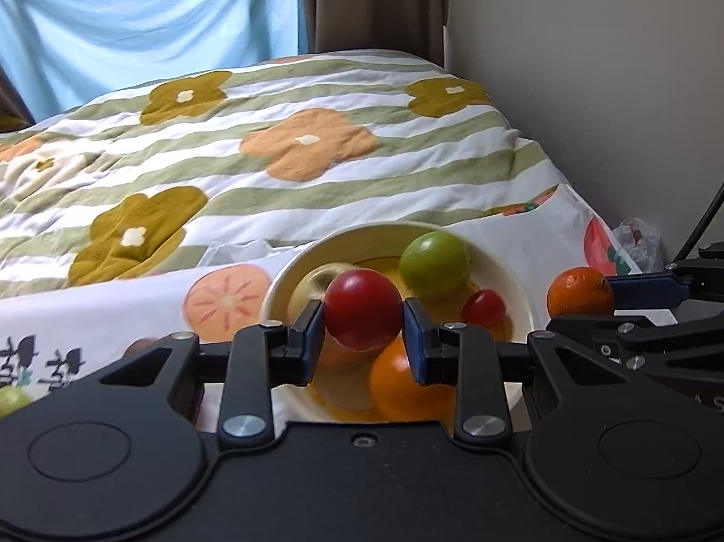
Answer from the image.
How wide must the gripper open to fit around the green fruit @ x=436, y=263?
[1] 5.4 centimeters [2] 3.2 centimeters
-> 1
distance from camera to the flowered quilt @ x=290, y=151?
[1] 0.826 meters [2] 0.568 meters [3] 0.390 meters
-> 1
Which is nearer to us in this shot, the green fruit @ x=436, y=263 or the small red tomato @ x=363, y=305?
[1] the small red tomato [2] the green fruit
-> 1
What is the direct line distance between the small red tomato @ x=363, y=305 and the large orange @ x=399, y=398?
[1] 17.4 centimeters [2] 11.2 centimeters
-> 2
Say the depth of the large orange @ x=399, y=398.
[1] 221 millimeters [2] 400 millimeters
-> 1
